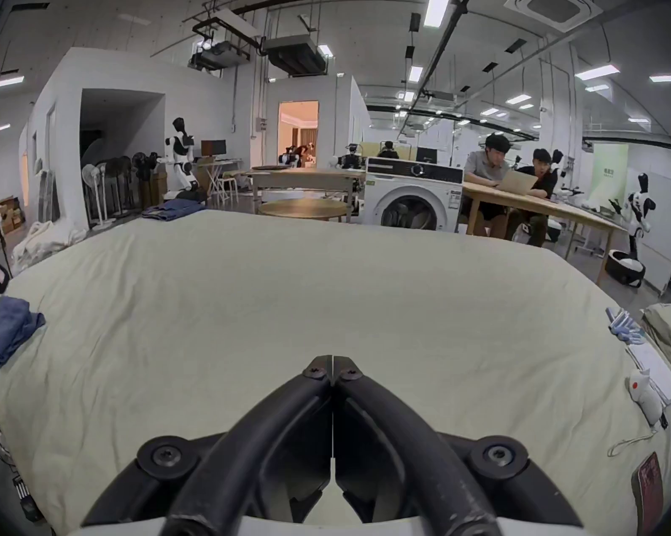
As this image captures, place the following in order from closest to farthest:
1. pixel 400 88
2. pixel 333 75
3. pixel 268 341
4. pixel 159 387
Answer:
pixel 159 387, pixel 268 341, pixel 333 75, pixel 400 88

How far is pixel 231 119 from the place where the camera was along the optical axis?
4910 mm

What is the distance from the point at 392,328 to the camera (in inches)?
14.85

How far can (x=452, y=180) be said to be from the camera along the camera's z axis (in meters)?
1.204

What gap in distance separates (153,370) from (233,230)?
2.050 feet

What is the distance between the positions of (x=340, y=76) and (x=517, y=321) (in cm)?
660.7

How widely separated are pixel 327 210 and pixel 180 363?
1605 millimetres

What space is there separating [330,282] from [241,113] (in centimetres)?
627.1

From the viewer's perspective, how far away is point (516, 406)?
0.721 feet

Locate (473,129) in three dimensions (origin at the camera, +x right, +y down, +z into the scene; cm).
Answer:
(464.1, -453.1, 623.4)

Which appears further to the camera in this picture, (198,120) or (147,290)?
(198,120)

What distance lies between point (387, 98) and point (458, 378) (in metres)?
8.558

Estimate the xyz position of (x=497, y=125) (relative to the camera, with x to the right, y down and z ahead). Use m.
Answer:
(5.563, -4.754, 5.971)

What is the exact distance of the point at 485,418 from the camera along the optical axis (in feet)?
0.706

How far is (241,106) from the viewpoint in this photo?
4.772 m

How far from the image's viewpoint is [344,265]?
1.916 ft

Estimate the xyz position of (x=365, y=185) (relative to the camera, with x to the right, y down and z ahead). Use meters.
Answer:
(0.176, -0.472, 1.315)

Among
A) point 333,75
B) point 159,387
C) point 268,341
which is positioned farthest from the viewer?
point 333,75

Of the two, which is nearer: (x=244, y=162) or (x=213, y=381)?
(x=213, y=381)

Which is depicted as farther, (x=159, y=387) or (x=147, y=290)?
(x=147, y=290)

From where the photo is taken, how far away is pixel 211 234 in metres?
0.735

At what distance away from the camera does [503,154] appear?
1.559 m

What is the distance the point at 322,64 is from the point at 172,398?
21.978 feet
